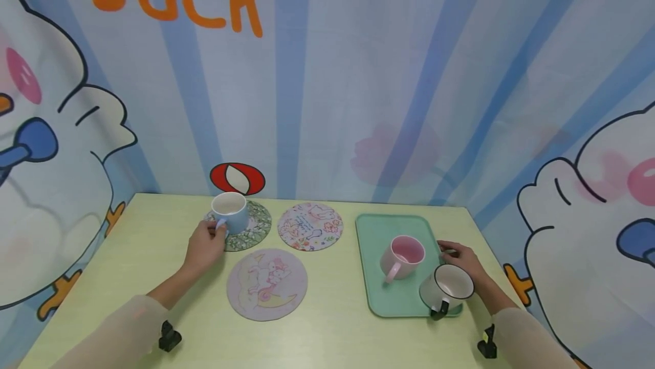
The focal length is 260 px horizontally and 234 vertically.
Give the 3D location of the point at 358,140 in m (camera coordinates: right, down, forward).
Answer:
(0.073, -0.118, 0.644)

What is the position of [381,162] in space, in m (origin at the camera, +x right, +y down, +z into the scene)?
(0.141, -0.064, 0.697)

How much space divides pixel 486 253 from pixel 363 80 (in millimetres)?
593

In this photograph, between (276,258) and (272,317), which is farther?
(276,258)

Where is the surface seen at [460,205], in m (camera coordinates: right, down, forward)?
(0.416, 0.072, 0.835)

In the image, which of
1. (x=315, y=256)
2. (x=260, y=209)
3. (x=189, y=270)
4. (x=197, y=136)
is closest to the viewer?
(x=189, y=270)

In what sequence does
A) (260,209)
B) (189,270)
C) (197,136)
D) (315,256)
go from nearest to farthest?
(189,270), (197,136), (315,256), (260,209)

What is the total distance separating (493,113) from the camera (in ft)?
1.997

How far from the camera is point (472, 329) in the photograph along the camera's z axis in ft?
1.908

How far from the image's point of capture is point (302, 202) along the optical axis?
782 mm

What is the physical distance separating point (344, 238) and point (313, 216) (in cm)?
11.1

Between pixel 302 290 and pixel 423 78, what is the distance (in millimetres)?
559

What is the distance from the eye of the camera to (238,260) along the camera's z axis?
2.035 ft

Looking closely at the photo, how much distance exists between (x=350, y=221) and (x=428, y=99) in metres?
0.396

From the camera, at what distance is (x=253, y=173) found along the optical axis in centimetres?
69.3

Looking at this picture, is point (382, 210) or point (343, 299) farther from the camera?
point (382, 210)

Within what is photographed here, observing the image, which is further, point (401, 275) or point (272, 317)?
point (401, 275)

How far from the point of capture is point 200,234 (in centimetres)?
55.1

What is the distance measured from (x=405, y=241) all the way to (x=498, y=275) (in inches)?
11.09

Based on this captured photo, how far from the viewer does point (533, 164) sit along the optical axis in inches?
25.08

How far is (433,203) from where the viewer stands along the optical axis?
840 millimetres

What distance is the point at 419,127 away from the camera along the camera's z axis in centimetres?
62.4

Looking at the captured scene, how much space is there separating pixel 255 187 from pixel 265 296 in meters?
0.310
